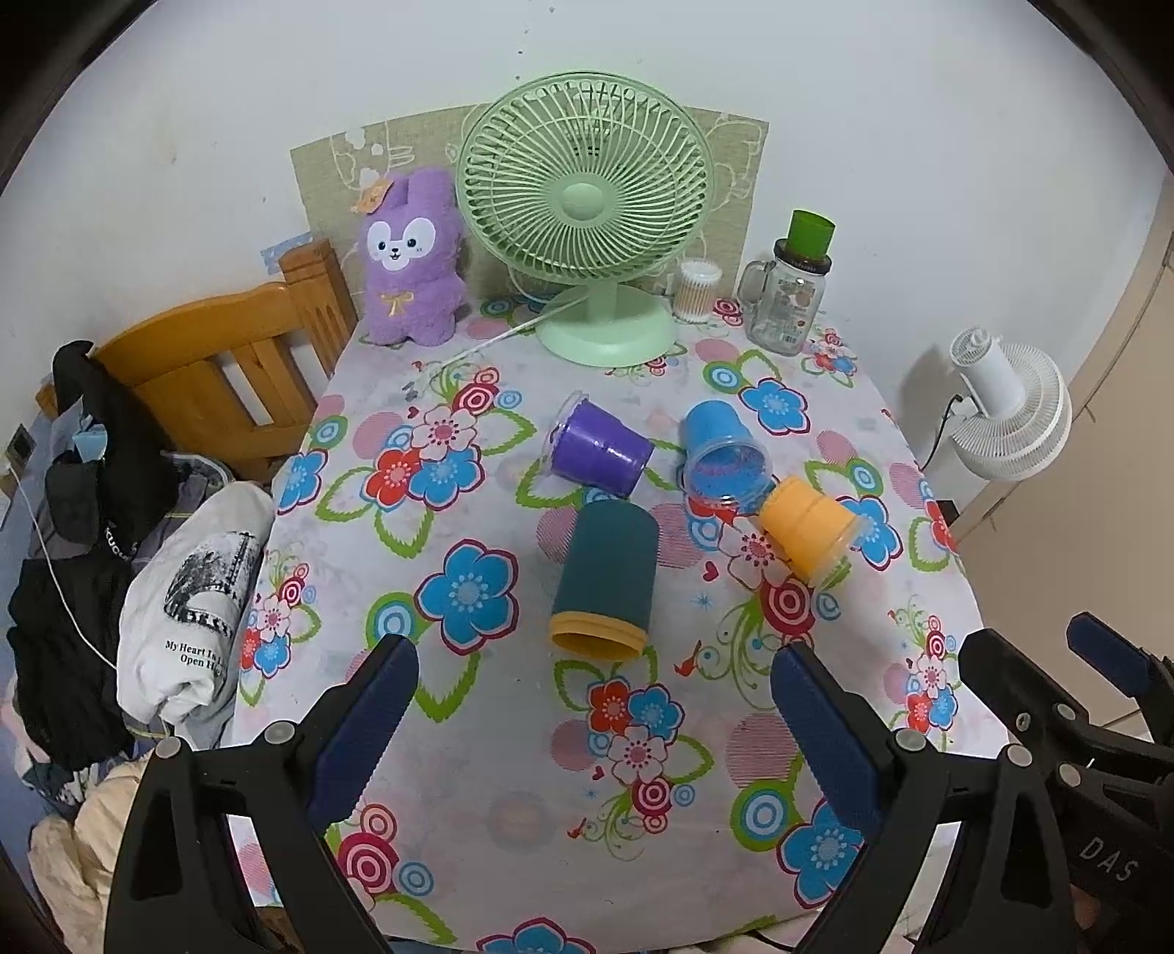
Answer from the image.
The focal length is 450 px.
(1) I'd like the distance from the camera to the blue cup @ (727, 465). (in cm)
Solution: Looks like 38.5 cm.
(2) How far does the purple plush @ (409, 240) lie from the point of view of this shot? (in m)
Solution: 0.423 m or so.
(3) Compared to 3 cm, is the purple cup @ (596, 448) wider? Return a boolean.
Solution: true
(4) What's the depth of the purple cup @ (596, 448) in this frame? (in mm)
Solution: About 360 mm.
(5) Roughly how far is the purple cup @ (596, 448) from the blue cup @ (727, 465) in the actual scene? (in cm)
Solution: Estimated: 11.9 cm.
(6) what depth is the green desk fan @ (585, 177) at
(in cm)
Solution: Depth: 27.9 cm.
